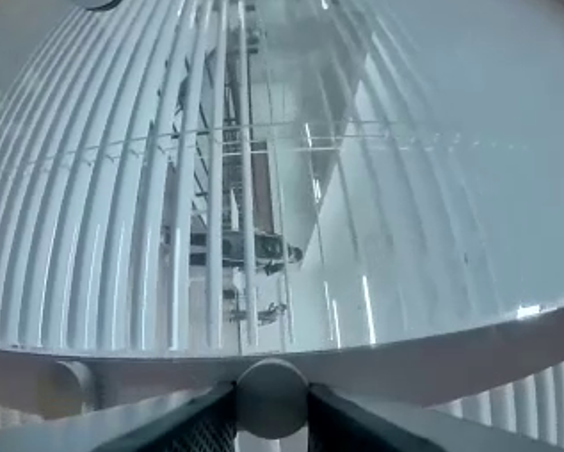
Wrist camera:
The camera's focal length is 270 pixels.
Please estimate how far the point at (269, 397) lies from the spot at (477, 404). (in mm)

111

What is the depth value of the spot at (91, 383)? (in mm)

98

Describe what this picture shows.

A close view of parallel white bars and a shiny, pale curved surface with what looks like a reflection of a room and people, above the dark tips of a gripper.

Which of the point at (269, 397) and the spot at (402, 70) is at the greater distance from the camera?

spot at (402, 70)

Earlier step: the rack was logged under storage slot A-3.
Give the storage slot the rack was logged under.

Slot A-3

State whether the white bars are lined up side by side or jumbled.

The white bars are lined up side by side.

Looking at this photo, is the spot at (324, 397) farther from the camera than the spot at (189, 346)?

No

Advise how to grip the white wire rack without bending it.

Grip it gently, across several bars.

